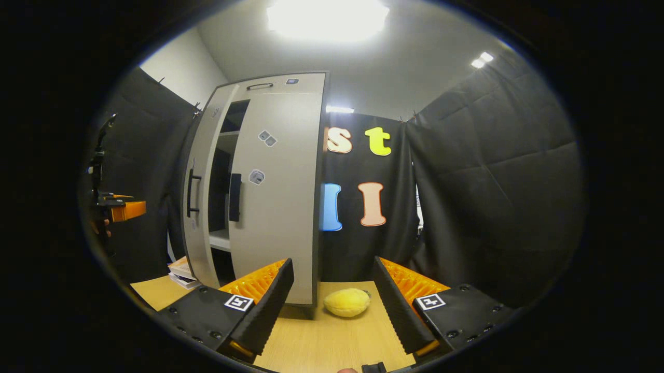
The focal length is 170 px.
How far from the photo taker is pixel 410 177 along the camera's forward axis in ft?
3.458

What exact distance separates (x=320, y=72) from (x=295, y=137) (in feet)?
1.191

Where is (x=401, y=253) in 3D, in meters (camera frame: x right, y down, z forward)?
(0.459, 0.476, 0.977)

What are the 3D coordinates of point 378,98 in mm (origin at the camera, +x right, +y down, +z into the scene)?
(538, -1223, 1607)

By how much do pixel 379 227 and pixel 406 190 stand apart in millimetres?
337

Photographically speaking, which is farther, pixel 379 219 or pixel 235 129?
pixel 379 219

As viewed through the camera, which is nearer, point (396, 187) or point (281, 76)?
point (281, 76)

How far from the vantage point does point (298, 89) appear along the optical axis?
19.06 inches

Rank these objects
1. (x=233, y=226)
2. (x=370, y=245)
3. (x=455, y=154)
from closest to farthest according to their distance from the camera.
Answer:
(x=233, y=226)
(x=455, y=154)
(x=370, y=245)

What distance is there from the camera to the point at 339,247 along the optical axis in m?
0.950

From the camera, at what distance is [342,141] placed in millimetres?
1053

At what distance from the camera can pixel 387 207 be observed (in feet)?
3.362

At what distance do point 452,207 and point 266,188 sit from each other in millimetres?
853

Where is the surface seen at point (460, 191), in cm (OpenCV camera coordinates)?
(63.5, 0.8, 65.0)

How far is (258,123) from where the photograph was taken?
43.6 cm

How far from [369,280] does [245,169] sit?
1041 millimetres

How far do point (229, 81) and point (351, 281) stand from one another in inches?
56.80

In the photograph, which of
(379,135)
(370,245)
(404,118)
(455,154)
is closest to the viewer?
(455,154)

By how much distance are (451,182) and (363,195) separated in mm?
530

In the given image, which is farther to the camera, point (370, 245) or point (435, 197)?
point (370, 245)

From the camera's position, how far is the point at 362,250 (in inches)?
38.06

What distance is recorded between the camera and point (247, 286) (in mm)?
89

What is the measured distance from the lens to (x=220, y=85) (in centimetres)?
46.5
